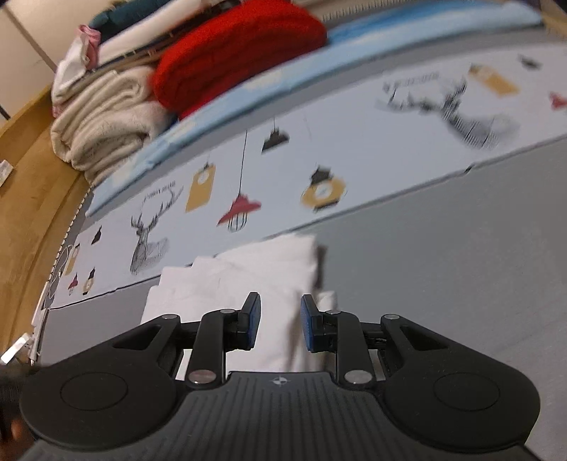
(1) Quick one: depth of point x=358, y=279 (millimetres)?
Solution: 266 mm
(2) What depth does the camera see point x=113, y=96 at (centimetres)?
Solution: 76.0 cm
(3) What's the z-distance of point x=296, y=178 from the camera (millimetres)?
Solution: 403 mm
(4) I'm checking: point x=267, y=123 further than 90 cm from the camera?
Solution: Nope
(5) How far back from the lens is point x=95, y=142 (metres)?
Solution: 0.840 m
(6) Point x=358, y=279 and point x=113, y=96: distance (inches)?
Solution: 41.3 in
